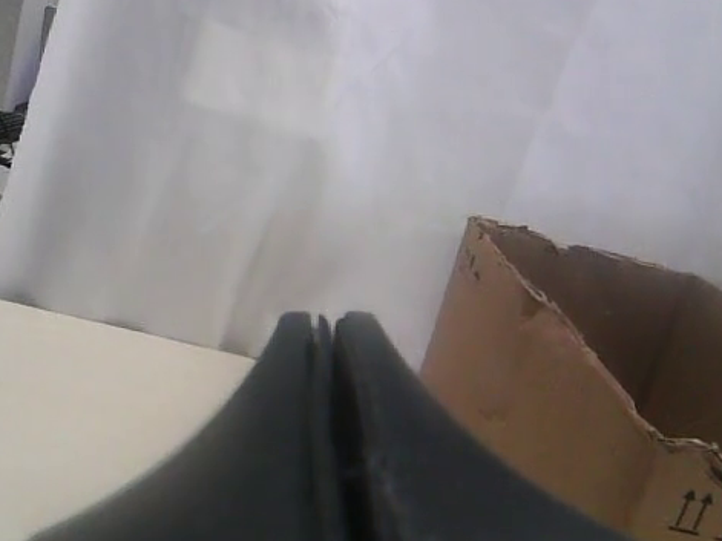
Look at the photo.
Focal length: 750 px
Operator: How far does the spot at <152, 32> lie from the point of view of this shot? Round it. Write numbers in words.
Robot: fifty-seven centimetres
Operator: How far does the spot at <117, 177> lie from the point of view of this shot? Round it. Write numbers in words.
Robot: sixty centimetres
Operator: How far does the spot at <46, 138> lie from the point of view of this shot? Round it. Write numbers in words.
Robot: fifty-eight centimetres
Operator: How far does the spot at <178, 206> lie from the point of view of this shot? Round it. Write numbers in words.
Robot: sixty-two centimetres
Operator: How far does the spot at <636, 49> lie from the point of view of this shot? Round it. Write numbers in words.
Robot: sixty-three centimetres
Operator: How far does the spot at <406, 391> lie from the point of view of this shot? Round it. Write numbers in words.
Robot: nine centimetres
